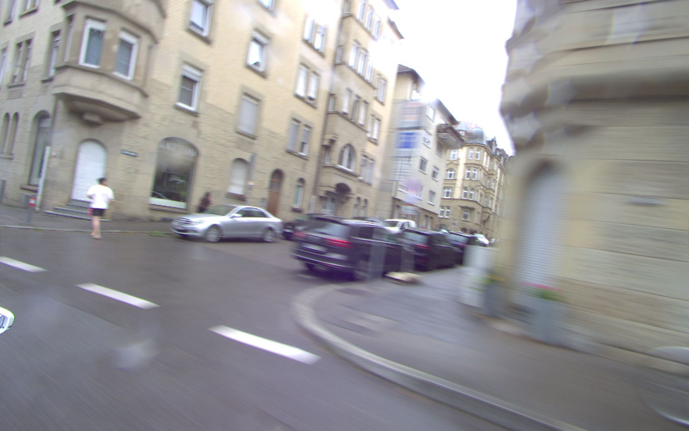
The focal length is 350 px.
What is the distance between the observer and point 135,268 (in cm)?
732

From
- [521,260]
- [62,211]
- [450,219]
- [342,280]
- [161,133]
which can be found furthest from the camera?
[450,219]

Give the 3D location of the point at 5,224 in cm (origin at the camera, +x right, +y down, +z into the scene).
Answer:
(-1005, -1, 1046)

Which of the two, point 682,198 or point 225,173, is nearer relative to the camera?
point 682,198

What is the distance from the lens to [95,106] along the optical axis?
1314cm

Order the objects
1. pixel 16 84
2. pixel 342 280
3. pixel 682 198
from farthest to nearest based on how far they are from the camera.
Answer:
pixel 16 84 > pixel 342 280 > pixel 682 198

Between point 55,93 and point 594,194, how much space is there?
1871 centimetres

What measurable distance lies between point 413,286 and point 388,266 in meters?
1.07

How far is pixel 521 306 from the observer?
6.43 m

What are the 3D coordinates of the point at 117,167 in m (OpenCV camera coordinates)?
(-9.15, -2.22, 14.21)

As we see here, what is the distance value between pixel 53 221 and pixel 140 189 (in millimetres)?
3218

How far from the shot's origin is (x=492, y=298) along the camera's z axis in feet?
20.8

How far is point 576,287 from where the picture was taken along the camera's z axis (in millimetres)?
5083

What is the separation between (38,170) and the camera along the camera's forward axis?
15965 mm

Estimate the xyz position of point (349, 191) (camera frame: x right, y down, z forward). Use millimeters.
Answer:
(277, -2481, 26815)

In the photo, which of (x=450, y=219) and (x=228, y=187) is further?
(x=450, y=219)

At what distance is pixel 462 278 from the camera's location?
11.8m

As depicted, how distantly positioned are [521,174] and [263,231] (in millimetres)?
10464

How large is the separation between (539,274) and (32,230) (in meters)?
13.2

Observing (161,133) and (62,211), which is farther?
(161,133)

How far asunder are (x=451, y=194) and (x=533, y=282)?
61461 millimetres

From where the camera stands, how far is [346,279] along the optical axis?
30.3 ft

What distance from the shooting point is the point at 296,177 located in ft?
74.7
